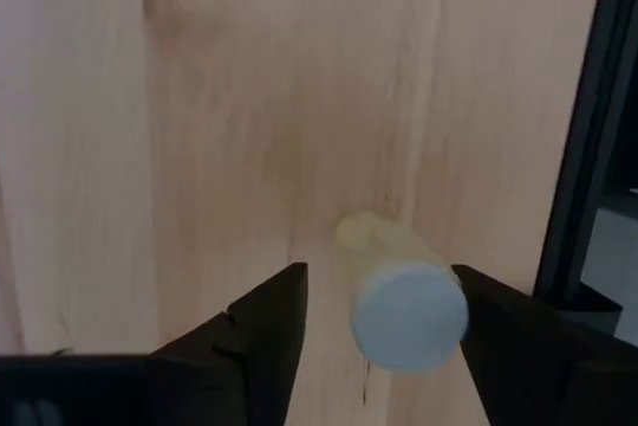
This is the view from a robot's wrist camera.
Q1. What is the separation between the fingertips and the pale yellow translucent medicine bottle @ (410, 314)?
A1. around 0.9 in

